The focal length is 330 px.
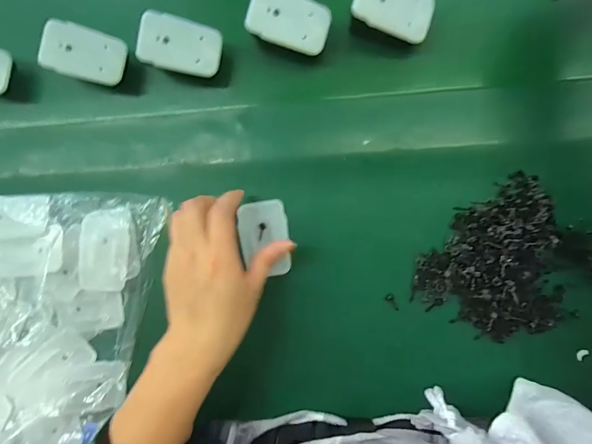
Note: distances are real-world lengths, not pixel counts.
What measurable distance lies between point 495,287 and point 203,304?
25.0 cm

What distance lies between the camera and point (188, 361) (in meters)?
0.242

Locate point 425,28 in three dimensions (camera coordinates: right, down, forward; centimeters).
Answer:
(11.0, -16.4, 28.2)

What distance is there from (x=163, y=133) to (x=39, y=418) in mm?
272

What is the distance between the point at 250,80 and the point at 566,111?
1.099 ft

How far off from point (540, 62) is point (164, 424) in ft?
1.617

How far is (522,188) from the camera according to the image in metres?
0.294

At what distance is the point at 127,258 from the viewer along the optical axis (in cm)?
31.3

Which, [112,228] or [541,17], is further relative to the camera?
[541,17]

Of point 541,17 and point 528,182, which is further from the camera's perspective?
point 541,17

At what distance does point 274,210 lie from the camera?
30.7 cm

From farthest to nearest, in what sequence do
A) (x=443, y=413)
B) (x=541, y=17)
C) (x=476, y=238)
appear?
(x=541, y=17) > (x=476, y=238) > (x=443, y=413)

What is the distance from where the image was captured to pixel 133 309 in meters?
0.318

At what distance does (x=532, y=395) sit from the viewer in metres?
0.275

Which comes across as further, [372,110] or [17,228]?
[372,110]

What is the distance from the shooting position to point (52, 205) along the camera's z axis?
31.1cm

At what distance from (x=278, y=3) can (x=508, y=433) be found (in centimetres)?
35.9

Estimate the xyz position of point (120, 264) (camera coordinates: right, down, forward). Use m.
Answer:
(-0.164, 0.040, 0.311)

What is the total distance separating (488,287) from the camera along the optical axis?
29.3 centimetres

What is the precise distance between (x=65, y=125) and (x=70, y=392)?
244 millimetres

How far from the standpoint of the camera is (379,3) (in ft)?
0.895

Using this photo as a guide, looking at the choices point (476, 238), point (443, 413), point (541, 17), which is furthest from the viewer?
point (541, 17)

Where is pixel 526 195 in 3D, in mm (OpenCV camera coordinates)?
(203, -24, 294)
